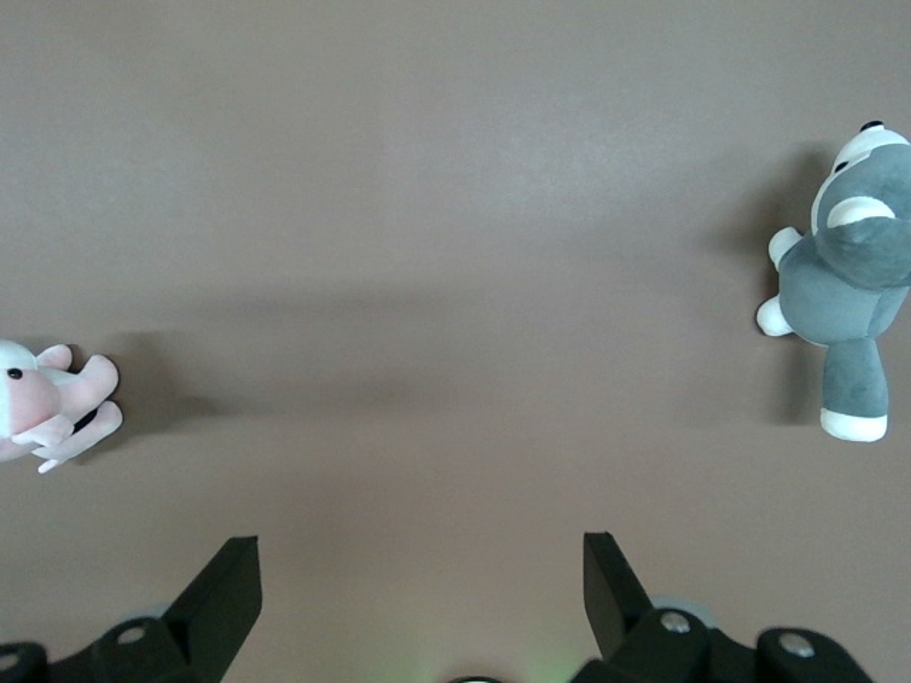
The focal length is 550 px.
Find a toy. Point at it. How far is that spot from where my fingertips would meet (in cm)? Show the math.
Where the fingertips would meet: pixel (422, 544), depth: about 16.4 cm
Toy: pixel (54, 411), depth: about 51.9 cm
Forward = object depth - fingertip depth = 51.9 - 16.4 = 35.5 cm
Right of the fingertips: about -37.4 cm
Down from the fingertips: about 0.5 cm
Total distance = sqrt(forward^2 + right^2 + down^2) = sqrt(35.5^2 + (-37.4)^2 + 0.5^2) = 51.6 cm
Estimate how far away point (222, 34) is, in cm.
54.2
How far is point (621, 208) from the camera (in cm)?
56.7
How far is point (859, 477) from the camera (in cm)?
61.8
